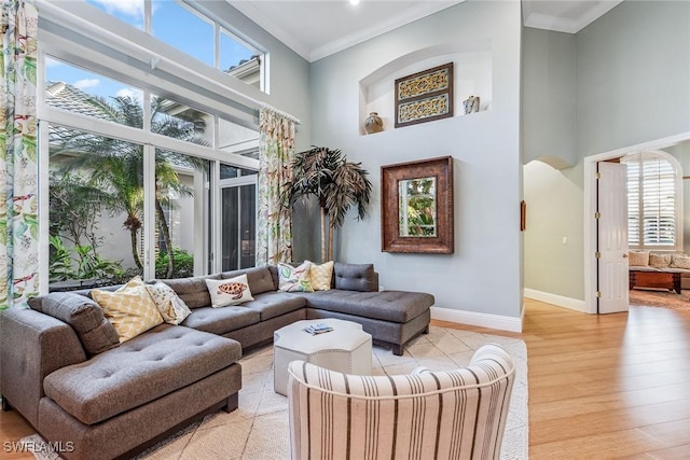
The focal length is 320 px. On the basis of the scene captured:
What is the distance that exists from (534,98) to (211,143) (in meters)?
4.59

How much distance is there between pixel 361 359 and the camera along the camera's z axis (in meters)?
2.43

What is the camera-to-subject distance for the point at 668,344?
11.5 ft

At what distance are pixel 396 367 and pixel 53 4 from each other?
4280mm

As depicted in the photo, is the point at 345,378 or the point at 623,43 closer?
the point at 345,378

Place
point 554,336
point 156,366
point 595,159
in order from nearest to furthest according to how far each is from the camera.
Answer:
point 156,366 → point 554,336 → point 595,159

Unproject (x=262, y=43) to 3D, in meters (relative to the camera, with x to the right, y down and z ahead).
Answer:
(-1.23, -2.78, 4.77)

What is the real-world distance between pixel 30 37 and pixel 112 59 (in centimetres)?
67

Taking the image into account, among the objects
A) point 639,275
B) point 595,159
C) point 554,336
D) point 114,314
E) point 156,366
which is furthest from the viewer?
point 639,275

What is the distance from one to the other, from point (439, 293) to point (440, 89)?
9.61ft

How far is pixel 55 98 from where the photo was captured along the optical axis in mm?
2844

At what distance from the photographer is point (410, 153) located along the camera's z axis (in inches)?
184

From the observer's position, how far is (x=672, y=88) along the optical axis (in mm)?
3682

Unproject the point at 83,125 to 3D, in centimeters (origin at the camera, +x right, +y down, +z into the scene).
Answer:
(-242, -97, 296)

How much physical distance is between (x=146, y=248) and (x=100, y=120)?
133 cm

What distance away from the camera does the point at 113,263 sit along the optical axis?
3.29 meters

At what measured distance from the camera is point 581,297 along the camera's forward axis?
488 cm

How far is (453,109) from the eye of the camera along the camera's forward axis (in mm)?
4527

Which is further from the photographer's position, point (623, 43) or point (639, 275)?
point (639, 275)

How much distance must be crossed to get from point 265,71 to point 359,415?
5.25 m

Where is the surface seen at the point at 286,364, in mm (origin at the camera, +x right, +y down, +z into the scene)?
(-429, 984, 2336)

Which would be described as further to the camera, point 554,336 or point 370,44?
point 370,44

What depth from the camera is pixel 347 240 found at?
17.2 ft
